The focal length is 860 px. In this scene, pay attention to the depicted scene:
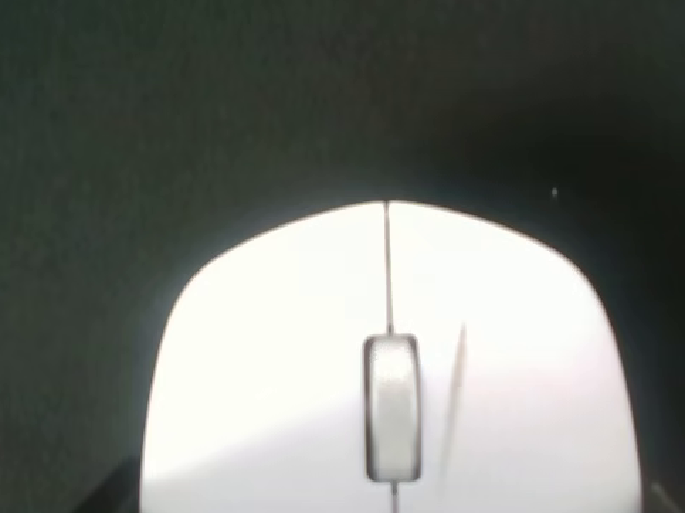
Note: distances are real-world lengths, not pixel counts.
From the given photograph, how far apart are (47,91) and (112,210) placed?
0.019 metres

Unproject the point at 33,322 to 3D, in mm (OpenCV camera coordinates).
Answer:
(-47, 10, 132)

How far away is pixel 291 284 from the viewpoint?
10.0cm

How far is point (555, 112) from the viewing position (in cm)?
13.3

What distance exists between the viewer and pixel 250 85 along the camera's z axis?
12.8cm

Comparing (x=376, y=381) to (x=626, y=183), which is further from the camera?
(x=626, y=183)

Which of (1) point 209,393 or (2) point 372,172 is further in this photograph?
(2) point 372,172

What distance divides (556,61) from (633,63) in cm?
1.2

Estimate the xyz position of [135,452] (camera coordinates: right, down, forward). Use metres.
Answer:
(-0.033, 0.031, 0.136)

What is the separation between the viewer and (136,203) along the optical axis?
0.426ft

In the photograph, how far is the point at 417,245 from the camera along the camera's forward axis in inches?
3.93

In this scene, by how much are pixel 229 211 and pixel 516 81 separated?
4.8 centimetres

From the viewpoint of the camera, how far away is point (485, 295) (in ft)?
0.322

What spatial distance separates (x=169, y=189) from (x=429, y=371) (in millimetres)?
54

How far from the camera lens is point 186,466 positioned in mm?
97

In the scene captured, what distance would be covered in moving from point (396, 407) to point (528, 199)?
52mm

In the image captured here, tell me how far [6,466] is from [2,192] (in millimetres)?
43

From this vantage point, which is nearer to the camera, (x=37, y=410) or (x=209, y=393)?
(x=209, y=393)

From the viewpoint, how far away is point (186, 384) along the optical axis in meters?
0.100

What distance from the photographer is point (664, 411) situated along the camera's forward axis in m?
0.142

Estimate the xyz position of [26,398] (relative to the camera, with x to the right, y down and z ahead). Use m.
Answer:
(-0.049, 0.022, 0.133)
